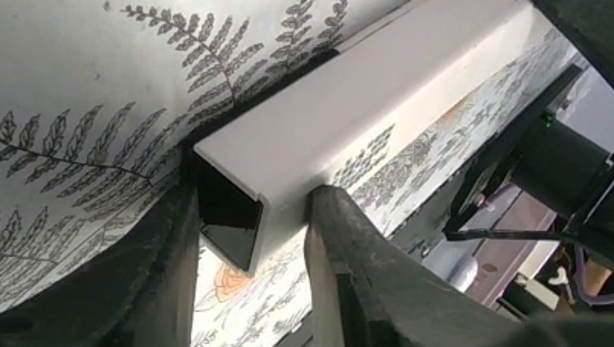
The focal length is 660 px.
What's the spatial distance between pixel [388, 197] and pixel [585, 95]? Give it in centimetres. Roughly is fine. Looks like 44 centimetres.
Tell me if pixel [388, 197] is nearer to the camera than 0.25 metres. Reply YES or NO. NO
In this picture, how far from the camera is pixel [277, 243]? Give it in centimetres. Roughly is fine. It's roughly 15 centimetres from the lens.
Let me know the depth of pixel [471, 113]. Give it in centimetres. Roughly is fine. The camera is 37 centimetres from pixel [471, 113].
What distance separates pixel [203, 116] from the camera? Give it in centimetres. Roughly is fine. Pixel [203, 116] sits about 14 centimetres away.
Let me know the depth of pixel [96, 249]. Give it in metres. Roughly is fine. The camera is 0.14 metres from pixel [96, 249].
